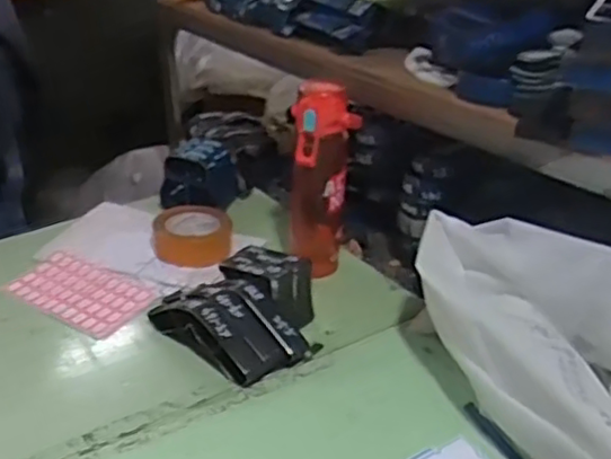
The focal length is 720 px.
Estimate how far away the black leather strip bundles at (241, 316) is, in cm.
92.1
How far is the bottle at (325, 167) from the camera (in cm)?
100.0
